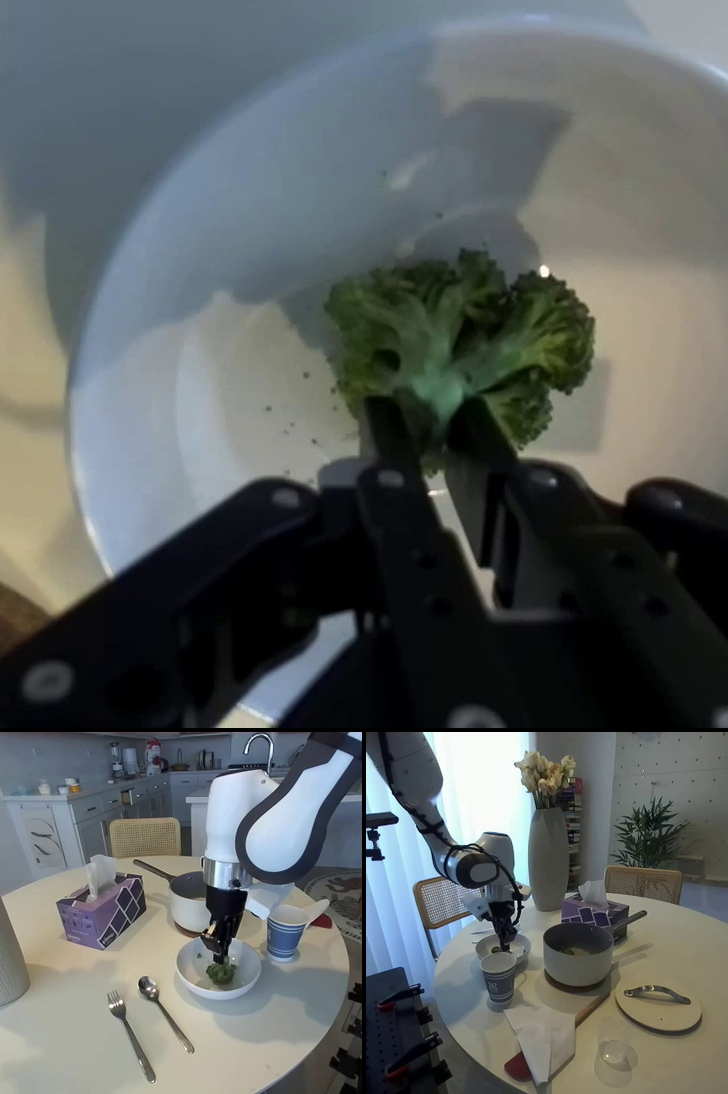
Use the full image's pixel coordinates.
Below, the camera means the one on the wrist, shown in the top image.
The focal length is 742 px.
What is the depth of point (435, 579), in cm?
9.4
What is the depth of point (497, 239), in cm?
19.8
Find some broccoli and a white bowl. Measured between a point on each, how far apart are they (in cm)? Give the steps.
Broccoli: pixel (463, 338), depth ≈ 17.5 cm
White bowl: pixel (726, 294), depth ≈ 18.4 cm
Offset in the image plane ≈ 6.8 cm
Depth offset = 18.4 - 17.5 = 0.9 cm
Straight-line distance = √(offset in the image plane² + depth offset²) = √(6.8² + 0.9²) = 6.9 cm
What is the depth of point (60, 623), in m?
0.092
